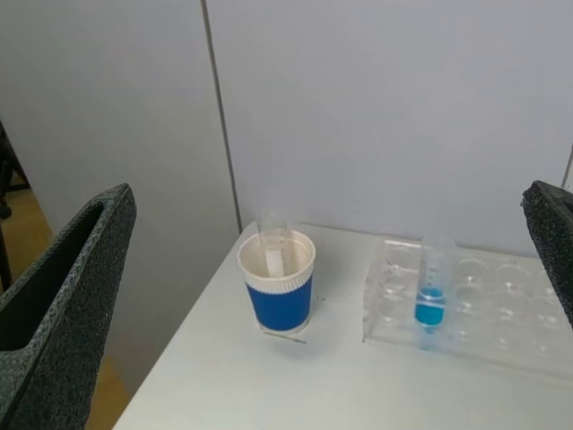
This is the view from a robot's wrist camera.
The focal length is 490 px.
Operator: Of the spot at (288, 98) and the spot at (167, 154), which one is farther from the camera?
Robot: spot at (167, 154)
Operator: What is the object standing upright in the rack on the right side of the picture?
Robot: A clear tube containing blue liquid
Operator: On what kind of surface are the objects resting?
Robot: The objects are resting on a plain white tabletop.
Operator: The blue-and-white paper cup near (279, 285) — depth? In mm, please. A rough figure will do.
Robot: 493
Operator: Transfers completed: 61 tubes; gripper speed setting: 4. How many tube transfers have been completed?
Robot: A total of 61 tubes have been transferred.
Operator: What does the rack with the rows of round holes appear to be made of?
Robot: It appears to be made of clear plastic.
Operator: What's the distance to the spot at (140, 54) from the camera position? In mm, please. A rough figure will do.
Robot: 633
